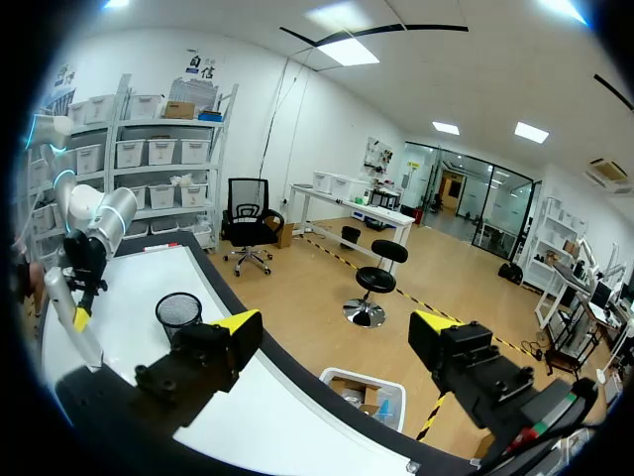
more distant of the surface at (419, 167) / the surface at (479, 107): the surface at (419, 167)
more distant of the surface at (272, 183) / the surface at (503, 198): the surface at (503, 198)
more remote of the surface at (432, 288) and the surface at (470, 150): the surface at (470, 150)
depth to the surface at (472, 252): 4.10 meters
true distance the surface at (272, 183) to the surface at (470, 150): 5.41 meters
